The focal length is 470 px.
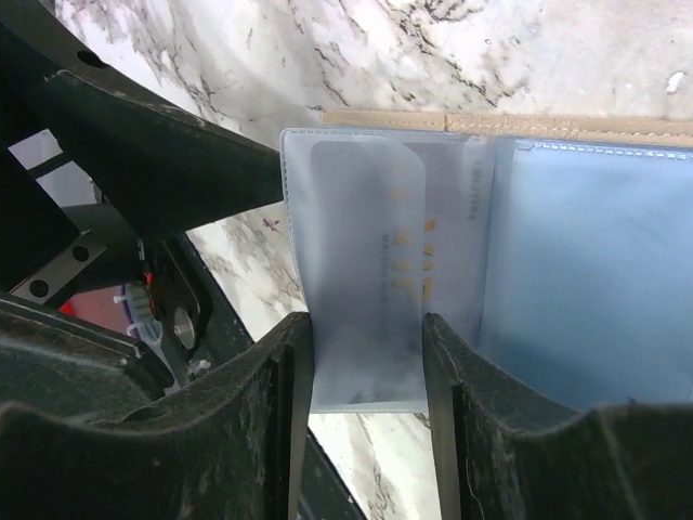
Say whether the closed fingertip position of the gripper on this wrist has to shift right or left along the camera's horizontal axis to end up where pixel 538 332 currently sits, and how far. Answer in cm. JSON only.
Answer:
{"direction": "right", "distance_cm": 4.8}

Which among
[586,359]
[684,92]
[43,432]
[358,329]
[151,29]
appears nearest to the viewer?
[43,432]

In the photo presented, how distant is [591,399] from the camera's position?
0.398ft

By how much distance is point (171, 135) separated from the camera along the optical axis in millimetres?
154

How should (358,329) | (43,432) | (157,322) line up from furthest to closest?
1. (157,322)
2. (358,329)
3. (43,432)

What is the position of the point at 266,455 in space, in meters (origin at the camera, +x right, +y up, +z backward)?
(-0.015, -0.037, -0.089)

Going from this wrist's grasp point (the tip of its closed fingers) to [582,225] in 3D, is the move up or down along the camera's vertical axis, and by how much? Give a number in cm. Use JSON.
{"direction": "up", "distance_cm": 2.8}

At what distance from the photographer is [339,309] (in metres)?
0.146

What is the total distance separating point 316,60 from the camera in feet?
0.624

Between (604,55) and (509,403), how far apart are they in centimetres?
9.0

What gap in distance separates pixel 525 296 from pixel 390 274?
4.0cm

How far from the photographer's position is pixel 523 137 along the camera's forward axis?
0.129m

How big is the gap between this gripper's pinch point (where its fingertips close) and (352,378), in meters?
0.020

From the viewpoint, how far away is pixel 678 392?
0.347 ft

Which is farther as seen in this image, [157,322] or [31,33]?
[157,322]

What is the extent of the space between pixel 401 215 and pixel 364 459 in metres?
0.138

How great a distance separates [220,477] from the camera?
6.6 cm

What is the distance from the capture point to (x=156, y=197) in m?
0.171

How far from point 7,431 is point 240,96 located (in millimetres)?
224

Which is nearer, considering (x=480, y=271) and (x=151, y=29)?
(x=480, y=271)

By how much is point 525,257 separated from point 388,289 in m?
0.041

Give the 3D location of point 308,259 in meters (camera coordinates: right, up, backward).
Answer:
(-0.011, 0.000, -0.142)

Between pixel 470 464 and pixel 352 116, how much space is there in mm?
144

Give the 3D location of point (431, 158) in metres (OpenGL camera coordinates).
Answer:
(0.024, 0.028, -0.130)

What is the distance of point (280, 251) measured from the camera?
0.782 feet

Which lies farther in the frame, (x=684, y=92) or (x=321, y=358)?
(x=321, y=358)

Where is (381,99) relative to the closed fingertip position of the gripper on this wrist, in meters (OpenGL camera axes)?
(0.006, 0.077, -0.019)
